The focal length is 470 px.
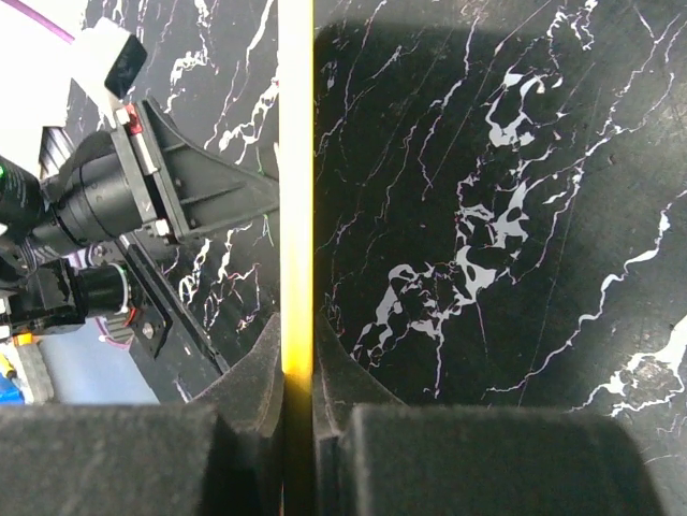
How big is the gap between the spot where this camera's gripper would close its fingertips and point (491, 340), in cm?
17.9

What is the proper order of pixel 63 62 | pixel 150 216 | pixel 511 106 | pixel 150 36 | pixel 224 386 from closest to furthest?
pixel 224 386, pixel 511 106, pixel 150 216, pixel 150 36, pixel 63 62

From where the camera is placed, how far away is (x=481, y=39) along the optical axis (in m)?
0.272

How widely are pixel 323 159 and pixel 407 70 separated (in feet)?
0.291

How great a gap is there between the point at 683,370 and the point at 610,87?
139mm

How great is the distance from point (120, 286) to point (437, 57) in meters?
0.445

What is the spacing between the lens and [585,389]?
25.8 cm

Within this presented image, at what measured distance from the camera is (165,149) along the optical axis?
30.6cm

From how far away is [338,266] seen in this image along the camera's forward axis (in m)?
0.355

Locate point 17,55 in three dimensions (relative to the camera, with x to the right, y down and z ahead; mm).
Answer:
(-433, -269, 582)

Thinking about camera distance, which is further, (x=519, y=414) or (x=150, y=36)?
(x=150, y=36)

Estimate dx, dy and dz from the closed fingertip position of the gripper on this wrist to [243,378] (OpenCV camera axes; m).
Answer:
(0.001, 0.004, -0.059)

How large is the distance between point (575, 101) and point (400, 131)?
0.103 meters

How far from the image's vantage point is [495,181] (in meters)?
0.276

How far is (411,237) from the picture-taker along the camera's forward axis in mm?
314

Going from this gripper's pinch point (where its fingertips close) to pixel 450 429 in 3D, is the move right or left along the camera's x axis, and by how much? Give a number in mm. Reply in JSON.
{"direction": "right", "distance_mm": 28}

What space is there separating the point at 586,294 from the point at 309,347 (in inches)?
8.13

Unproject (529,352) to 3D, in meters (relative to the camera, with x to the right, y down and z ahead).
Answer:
(0.106, 0.054, 0.274)

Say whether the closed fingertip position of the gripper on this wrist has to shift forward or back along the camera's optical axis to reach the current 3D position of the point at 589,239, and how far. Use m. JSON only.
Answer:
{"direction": "forward", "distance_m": 0.101}

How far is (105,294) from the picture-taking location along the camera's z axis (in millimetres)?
531

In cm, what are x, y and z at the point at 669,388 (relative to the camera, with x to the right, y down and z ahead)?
(15.6, 6.3, 23.5)

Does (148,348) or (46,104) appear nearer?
(148,348)

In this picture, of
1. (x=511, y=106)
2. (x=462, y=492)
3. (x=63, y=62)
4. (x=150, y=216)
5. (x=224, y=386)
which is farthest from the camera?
(x=63, y=62)

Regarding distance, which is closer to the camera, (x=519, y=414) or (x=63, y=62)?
(x=519, y=414)

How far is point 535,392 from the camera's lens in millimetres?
275

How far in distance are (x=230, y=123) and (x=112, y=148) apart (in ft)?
0.431

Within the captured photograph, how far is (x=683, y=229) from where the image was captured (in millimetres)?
225
